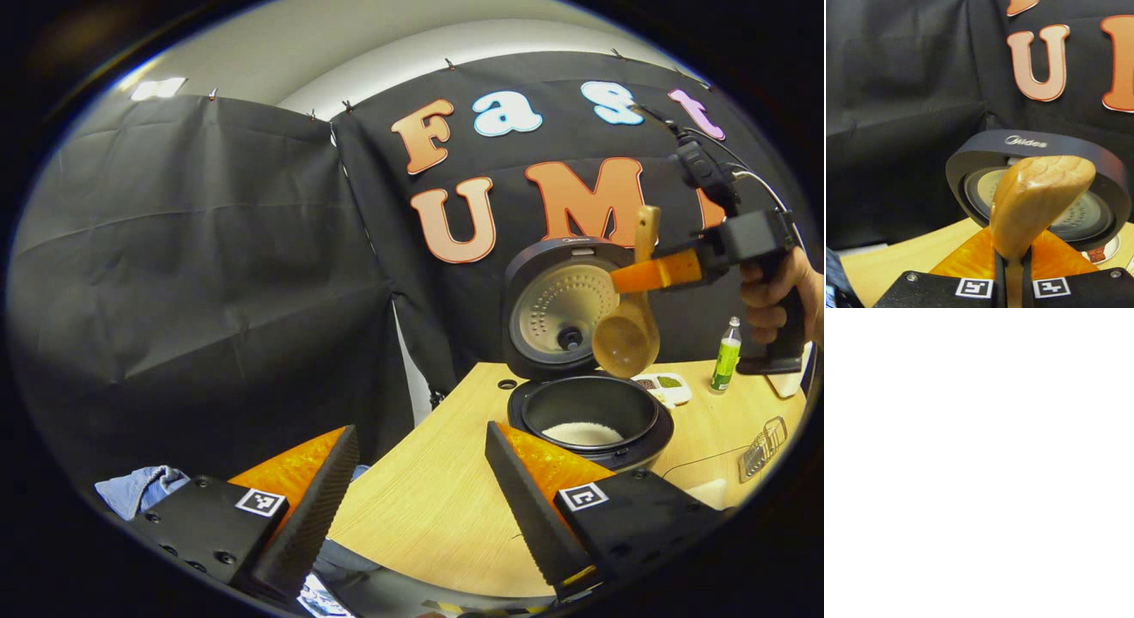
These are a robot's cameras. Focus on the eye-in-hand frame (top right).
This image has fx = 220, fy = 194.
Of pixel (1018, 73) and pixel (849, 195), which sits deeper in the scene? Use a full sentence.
Measured from the camera, the farther of pixel (1018, 73) and pixel (849, 195) is pixel (849, 195).
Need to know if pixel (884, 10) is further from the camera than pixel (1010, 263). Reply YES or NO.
YES
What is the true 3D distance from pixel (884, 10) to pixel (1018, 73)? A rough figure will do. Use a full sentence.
Taking depth into account, pixel (884, 10) and pixel (1018, 73) are 0.67 metres apart.
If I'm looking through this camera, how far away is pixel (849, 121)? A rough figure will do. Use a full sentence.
From the viewpoint of this photo, pixel (849, 121) is 0.74 metres away.
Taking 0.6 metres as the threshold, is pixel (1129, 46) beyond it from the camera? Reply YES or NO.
NO
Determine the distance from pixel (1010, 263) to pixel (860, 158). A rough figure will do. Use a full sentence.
Taking depth into account, pixel (1010, 263) and pixel (860, 158) are 0.89 metres apart.
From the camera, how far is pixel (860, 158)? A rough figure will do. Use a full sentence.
The estimated depth of pixel (860, 158) from the camera is 0.81 metres.
